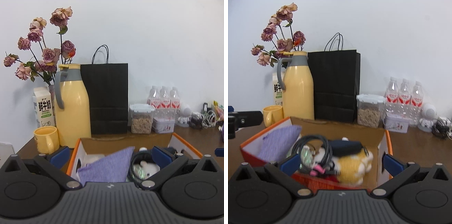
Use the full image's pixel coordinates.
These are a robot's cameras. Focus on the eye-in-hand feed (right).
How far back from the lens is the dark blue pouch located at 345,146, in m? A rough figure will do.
About 0.25m
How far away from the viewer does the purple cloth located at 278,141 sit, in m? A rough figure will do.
About 0.24m
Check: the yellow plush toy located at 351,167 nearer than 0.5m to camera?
Yes
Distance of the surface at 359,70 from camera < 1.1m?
Yes
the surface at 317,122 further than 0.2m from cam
Yes
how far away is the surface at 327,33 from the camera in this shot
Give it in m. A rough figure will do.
About 0.61m
